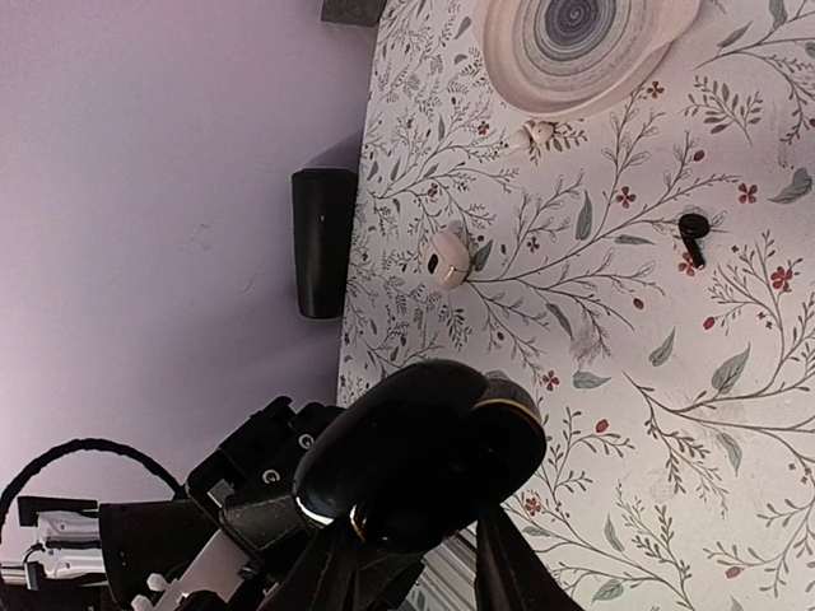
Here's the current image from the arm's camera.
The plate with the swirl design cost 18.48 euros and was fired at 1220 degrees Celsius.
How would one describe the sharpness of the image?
Slightly soft and grainy
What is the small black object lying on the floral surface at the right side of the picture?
It is a black wireless earbud.
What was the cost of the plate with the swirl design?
The plate with the swirl design cost 18.48 euros.
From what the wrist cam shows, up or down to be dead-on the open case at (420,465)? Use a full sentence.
In image space, the end effector points at the open case at (420,465) after moving up.
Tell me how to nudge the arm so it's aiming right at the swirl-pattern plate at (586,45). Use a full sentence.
To point right at the swirl-pattern plate at (586,45), I need to shift 12.7 centimeters to the right and 14.6 centimeters up.
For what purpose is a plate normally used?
A plate is normally used for holding or serving food.
